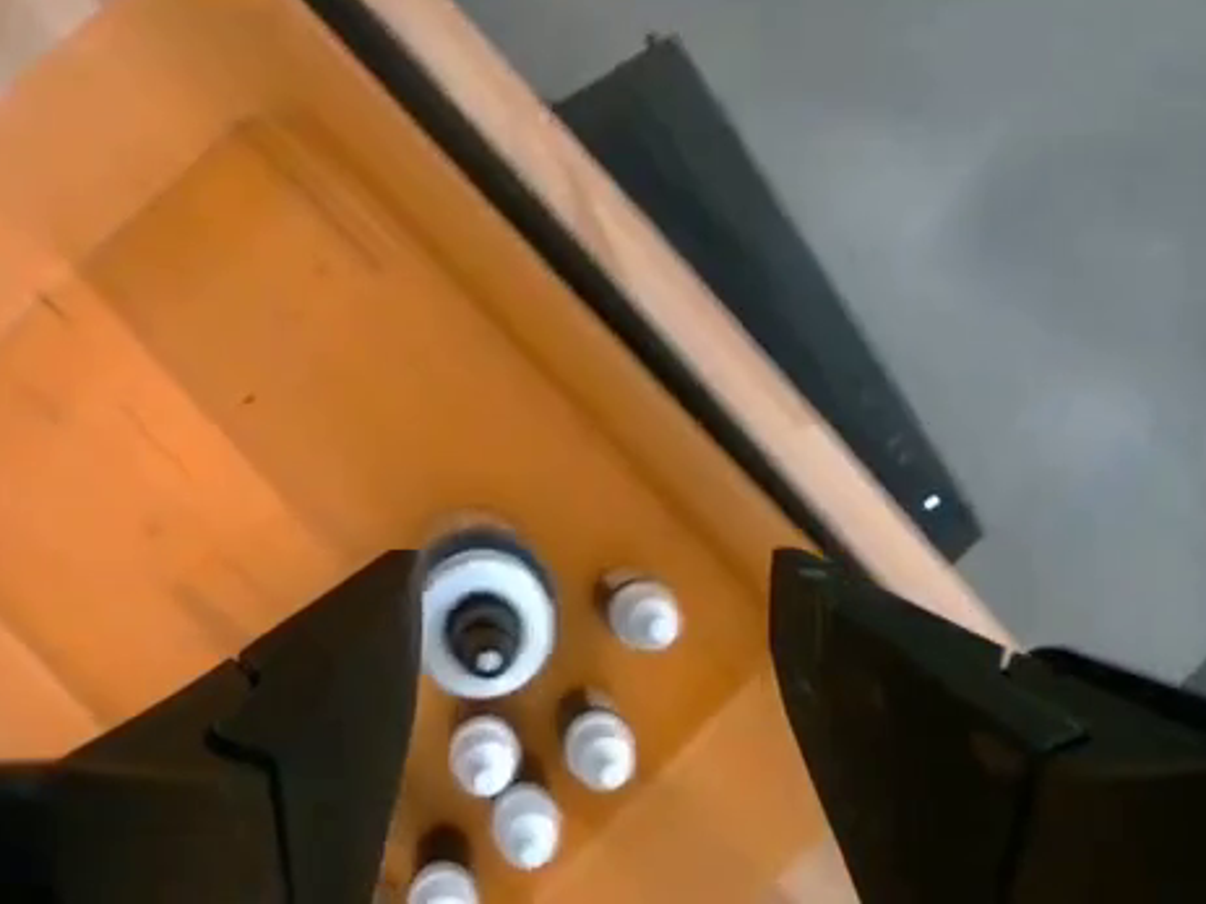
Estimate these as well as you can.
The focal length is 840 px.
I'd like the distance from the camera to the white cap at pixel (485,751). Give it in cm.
22.0 centimeters
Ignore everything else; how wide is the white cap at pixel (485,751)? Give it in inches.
0.7 inches
